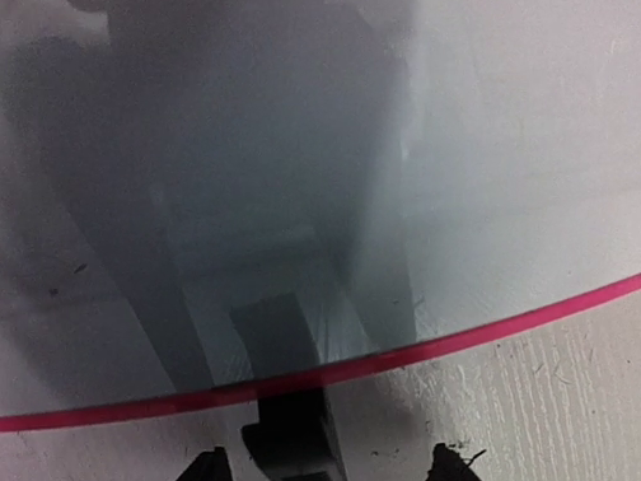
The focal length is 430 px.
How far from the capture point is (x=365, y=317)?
106 millimetres

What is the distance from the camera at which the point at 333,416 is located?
0.103 meters

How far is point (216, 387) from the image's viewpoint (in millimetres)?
104

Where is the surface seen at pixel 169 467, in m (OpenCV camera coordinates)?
(-0.041, 0.060, 0.100)

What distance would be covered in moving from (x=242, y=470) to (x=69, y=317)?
0.200 feet

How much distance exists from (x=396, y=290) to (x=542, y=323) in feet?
0.144

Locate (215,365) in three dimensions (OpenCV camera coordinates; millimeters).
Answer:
(-27, 31, 104)

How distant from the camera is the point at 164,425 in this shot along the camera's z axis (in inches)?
4.02

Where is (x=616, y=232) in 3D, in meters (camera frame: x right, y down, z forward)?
(0.090, -0.003, 0.111)

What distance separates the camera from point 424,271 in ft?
0.347

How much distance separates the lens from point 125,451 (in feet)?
0.331

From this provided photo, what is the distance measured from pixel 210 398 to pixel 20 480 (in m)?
0.074

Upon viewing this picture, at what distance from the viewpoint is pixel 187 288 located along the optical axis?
0.103 metres

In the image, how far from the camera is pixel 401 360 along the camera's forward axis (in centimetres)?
10.6

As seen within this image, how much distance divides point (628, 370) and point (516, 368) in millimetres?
42

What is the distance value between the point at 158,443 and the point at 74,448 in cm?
2.8

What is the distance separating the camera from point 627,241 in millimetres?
111

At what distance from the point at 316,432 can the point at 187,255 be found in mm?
53
